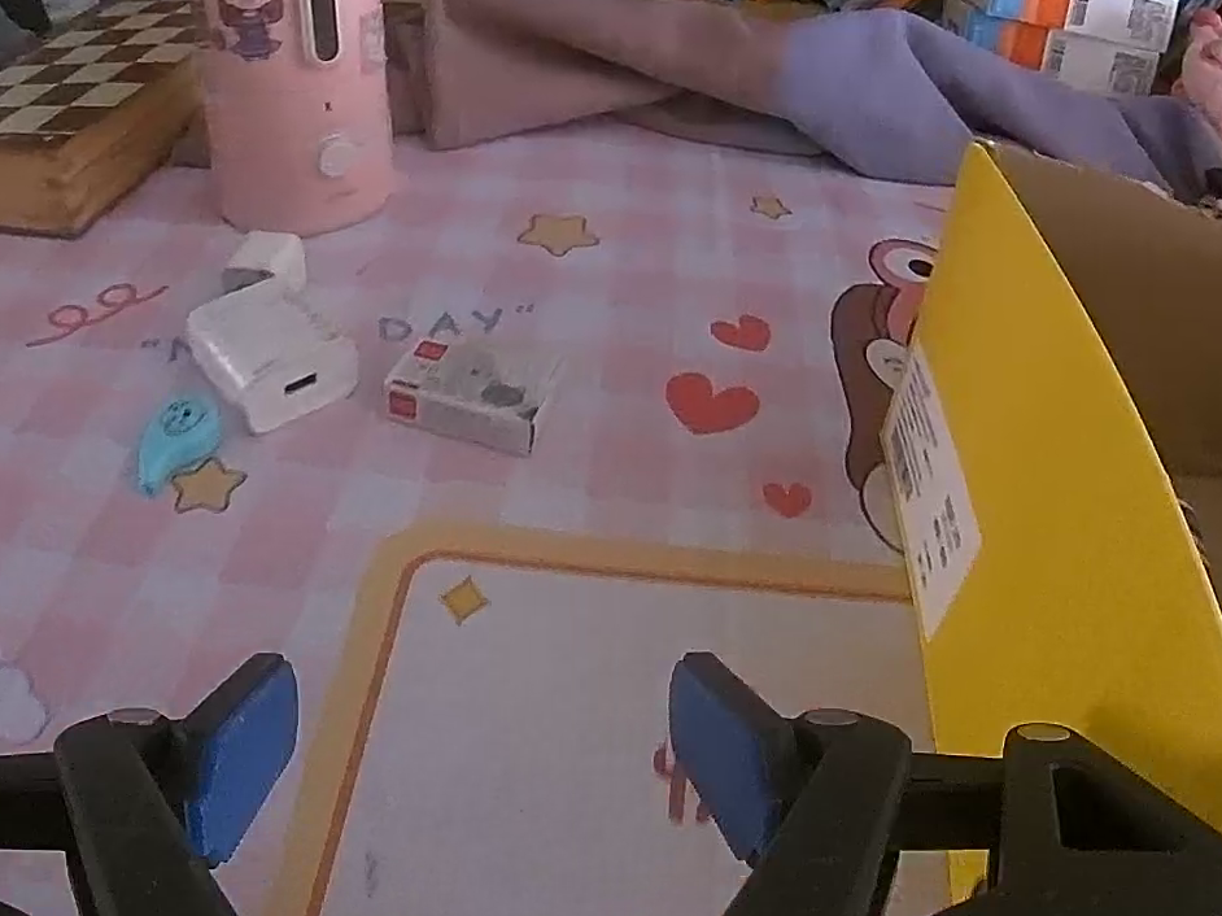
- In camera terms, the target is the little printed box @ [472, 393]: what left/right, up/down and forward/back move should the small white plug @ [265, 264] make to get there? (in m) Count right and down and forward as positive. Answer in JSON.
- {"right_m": 0.081, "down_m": 0.053, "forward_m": -0.042}
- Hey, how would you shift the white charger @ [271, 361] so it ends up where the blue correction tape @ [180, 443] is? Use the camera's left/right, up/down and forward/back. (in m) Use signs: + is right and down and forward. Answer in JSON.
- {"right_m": -0.031, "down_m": 0.028, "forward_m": -0.006}
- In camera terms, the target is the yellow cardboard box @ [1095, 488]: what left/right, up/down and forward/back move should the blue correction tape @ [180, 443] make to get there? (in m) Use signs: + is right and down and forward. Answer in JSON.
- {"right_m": 0.227, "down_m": 0.009, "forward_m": -0.149}
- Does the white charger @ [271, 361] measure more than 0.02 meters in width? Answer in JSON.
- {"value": true}
